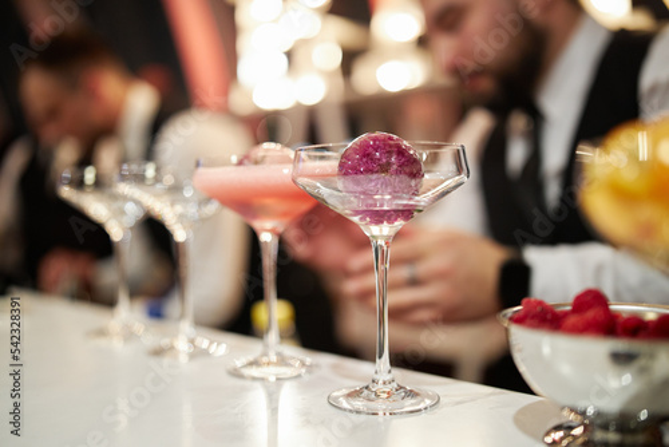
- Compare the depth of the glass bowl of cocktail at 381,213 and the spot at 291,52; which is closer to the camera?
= glass bowl of cocktail at 381,213
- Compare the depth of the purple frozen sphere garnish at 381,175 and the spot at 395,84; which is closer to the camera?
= purple frozen sphere garnish at 381,175
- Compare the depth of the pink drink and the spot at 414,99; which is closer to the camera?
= pink drink
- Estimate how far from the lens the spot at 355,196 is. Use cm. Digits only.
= 58
